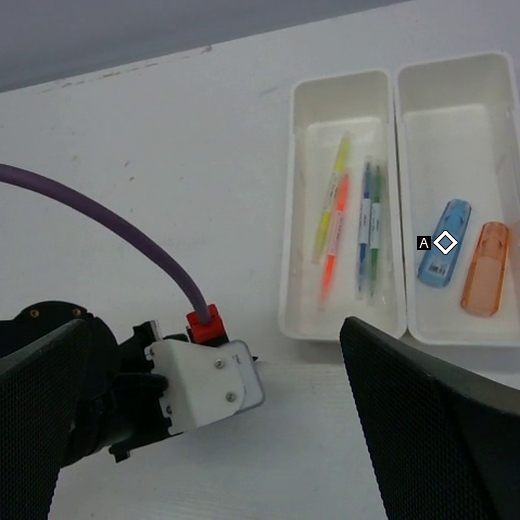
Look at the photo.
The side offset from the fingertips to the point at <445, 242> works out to 20.2 cm right.
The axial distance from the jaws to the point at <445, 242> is 17.6 cm.
